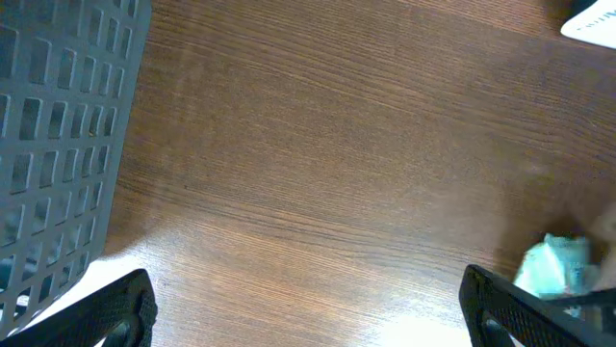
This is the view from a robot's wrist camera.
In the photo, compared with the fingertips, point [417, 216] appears higher.
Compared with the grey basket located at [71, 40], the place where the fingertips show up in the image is lower.
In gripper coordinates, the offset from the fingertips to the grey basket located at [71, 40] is 17.0 centimeters to the left, 6.1 centimeters up and 16.9 centimeters forward.
